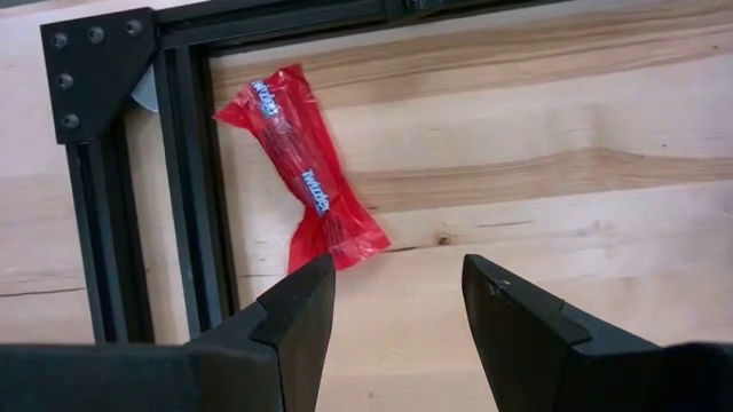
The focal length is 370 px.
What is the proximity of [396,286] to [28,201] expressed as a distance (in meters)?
0.215

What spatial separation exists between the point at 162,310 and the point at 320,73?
6.29 inches

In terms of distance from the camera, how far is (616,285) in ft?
0.607

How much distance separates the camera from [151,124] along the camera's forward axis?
0.204 m

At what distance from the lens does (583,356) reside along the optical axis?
0.055 meters

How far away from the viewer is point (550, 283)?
0.188 m

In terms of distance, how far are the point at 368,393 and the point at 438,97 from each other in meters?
0.162

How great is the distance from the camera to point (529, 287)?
0.081 m

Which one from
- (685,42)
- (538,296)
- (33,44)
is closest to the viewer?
(538,296)

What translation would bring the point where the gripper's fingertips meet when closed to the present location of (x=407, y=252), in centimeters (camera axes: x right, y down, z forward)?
(1.0, 0.4, 8.6)

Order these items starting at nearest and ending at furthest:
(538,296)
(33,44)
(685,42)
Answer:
(538,296)
(685,42)
(33,44)

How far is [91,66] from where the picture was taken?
18.4cm

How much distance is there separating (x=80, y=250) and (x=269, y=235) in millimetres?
100

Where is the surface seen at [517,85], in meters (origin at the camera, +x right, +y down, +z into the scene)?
(0.074, -0.062, 0.184)

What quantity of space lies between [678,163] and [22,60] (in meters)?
0.348

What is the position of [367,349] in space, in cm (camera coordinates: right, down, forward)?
(-0.1, 7.6, 20.1)

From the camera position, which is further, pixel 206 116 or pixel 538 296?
pixel 206 116

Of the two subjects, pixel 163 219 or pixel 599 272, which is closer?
pixel 599 272

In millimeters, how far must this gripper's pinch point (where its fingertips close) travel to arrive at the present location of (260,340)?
57

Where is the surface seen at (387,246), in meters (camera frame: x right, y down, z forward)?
(0.010, 0.020, 0.196)

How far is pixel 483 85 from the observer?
0.186 m

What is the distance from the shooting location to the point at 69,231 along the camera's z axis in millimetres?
209

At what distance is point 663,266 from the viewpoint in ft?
0.597

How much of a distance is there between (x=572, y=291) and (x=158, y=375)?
198 millimetres

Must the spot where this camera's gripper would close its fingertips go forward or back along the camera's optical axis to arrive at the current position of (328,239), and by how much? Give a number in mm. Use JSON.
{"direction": "forward", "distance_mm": 72}

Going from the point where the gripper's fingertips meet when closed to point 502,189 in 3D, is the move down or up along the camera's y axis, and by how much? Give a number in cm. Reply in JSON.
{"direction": "up", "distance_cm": 2.9}

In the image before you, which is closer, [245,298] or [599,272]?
[599,272]
